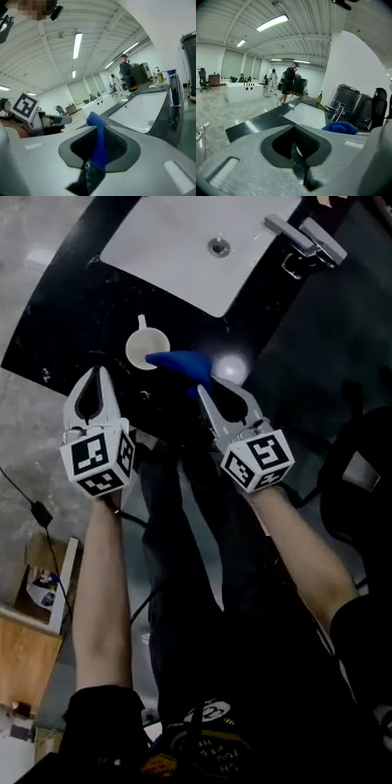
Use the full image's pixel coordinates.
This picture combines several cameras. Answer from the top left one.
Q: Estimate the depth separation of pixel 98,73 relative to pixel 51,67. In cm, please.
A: 293
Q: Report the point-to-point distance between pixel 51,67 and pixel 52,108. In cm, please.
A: 315
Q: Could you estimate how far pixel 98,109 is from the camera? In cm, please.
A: 277
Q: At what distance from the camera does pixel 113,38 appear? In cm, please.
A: 217
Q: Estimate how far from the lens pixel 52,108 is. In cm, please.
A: 432
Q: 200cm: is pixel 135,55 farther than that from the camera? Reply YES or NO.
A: YES.
